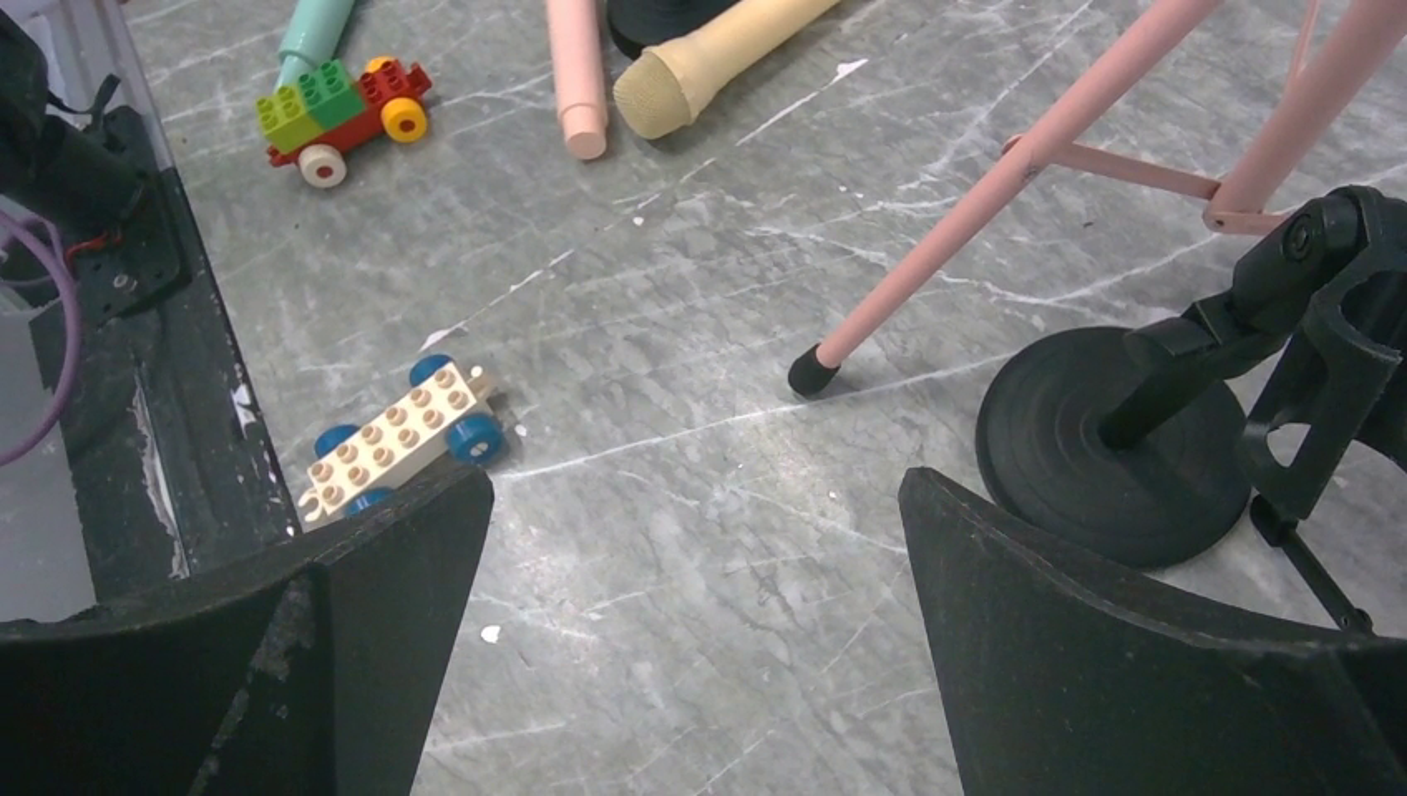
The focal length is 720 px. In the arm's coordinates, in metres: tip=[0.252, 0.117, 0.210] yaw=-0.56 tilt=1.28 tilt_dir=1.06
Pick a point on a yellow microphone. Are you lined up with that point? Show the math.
Yellow microphone: at (686, 67)
Where the gripper would land if it went straight down: (789, 605)
Error right in the image ≈ -0.043 m
Error up in the image ≈ 0.296 m
Image right, in the arm's axes = (cos(yaw), sin(yaw)) = (cos(-0.56), sin(-0.56)) = (0.847, -0.531)
Image up, in the arm's axes = (-sin(yaw), cos(yaw)) = (0.531, 0.847)
Move = error right × image right + error up × image up = -0.043 × (0.847, -0.531) + 0.296 × (0.531, 0.847) = (0.121, 0.274) m
Target = tip + move = (0.252, 0.117) + (0.121, 0.274) = (0.373, 0.391) m
Distance to move = √(0.121² + 0.274²) = 0.300 m
Lined up (within 0.02 m)? 0.300 ≥ 0.02, so no
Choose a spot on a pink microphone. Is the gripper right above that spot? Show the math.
Pink microphone: at (578, 75)
Where the gripper would land if it went straight down: (789, 605)
Error right in the image ≈ -0.116 m
Error up in the image ≈ 0.318 m
Image right, in the arm's axes = (cos(yaw), sin(yaw)) = (cos(-0.56), sin(-0.56)) = (0.847, -0.531)
Image up, in the arm's axes = (-sin(yaw), cos(yaw)) = (0.531, 0.847)
Move = error right × image right + error up × image up = -0.116 × (0.847, -0.531) + 0.318 × (0.531, 0.847) = (0.071, 0.331) m
Target = tip + move = (0.252, 0.117) + (0.071, 0.331) = (0.323, 0.448) m
Distance to move = √(0.071² + 0.331²) = 0.339 m
Lined up (within 0.02 m)? 0.339 ≥ 0.02, so no
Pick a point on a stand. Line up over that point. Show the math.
Stand: at (1125, 460)
Where the gripper would land if it went straight down: (789, 605)
Error right in the image ≈ 0.152 m
Error up in the image ≈ 0.055 m
Image right, in the arm's axes = (cos(yaw), sin(yaw)) = (cos(-0.56), sin(-0.56)) = (0.847, -0.531)
Image up, in the arm's axes = (-sin(yaw), cos(yaw)) = (0.531, 0.847)
Move = error right × image right + error up × image up = 0.152 × (0.847, -0.531) + 0.055 × (0.531, 0.847) = (0.158, -0.034) m
Target = tip + move = (0.252, 0.117) + (0.158, -0.034) = (0.410, 0.083) m
Distance to move = √(0.158² + (-0.034)²) = 0.162 m
Lined up already (within 0.02 m)? 0.162 ≥ 0.02, so no
